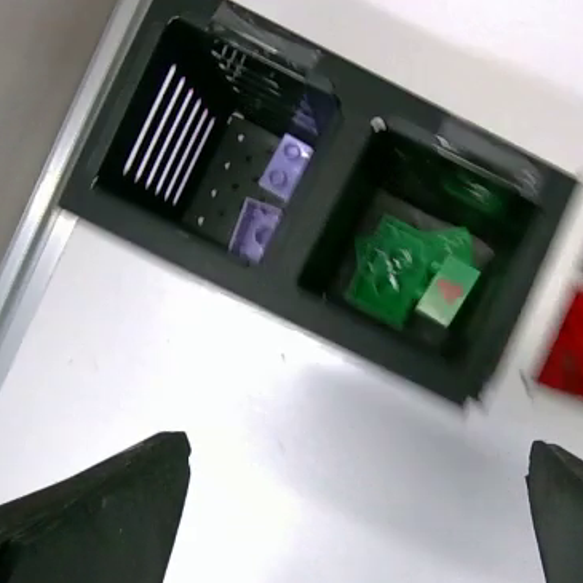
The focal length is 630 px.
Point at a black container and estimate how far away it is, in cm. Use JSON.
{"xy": [396, 155], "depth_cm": 28.7}
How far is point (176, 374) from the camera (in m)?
0.390
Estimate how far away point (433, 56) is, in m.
0.378
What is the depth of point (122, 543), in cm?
11.3
